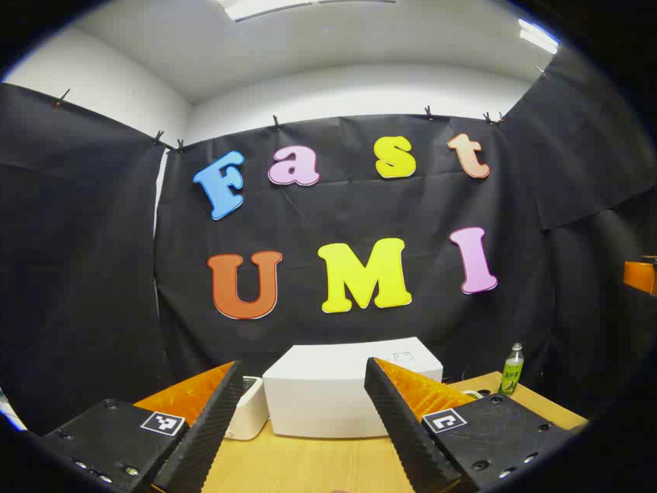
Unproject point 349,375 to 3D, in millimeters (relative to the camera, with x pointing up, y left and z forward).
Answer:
(-301, -49, 444)

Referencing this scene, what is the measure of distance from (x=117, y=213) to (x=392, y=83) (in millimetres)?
2042

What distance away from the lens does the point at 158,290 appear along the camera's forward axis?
84.7 centimetres

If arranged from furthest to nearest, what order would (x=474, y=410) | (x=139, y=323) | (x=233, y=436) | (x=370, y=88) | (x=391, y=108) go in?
(x=370, y=88)
(x=391, y=108)
(x=139, y=323)
(x=233, y=436)
(x=474, y=410)

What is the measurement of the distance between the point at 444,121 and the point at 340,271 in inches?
41.79

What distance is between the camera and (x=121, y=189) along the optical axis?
747 millimetres

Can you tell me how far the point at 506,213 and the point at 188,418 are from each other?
1188mm

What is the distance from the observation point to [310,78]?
169.2 centimetres

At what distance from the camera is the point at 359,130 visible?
3.568 ft

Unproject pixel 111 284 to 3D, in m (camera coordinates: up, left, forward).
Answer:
(-0.153, 0.809, 0.646)

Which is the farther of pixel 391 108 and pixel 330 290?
pixel 391 108

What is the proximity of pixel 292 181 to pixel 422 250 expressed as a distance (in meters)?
0.625

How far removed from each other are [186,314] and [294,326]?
1.466 feet

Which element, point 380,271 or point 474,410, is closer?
point 474,410

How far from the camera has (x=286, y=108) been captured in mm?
1594

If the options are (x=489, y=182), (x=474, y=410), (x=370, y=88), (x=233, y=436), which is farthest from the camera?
(x=370, y=88)

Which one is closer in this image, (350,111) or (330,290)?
(330,290)

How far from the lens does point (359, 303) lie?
87.7 cm

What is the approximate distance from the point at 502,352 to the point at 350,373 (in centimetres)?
72.9

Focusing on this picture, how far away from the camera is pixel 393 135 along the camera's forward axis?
106.8cm

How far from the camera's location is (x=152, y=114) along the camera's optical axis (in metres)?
1.183

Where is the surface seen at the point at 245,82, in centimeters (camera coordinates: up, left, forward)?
(176.0, 72.6, 172.7)

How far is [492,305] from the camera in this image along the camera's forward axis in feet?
2.583
